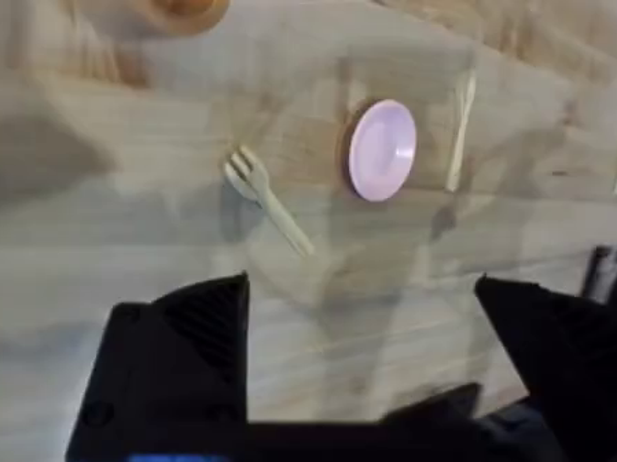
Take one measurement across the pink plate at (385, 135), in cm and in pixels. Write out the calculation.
Actual size ~ 7.9 cm
Edges: (368, 200), (396, 102)
Size in pixels = sqrt((396 - 368)**2 + (200 - 102)**2) = 102 px
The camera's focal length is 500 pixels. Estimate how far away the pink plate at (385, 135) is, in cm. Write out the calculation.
Depth = focal length * actual size / size in pixels = 500 * 7.9 / 102 = 38.7 cm
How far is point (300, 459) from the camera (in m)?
0.095
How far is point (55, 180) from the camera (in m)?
0.261
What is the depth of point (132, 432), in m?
0.104
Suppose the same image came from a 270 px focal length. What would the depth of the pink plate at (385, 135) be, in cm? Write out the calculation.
Depth = focal length * actual size / size in pixels = 270 * 7.9 / 102 = 20.9 cm
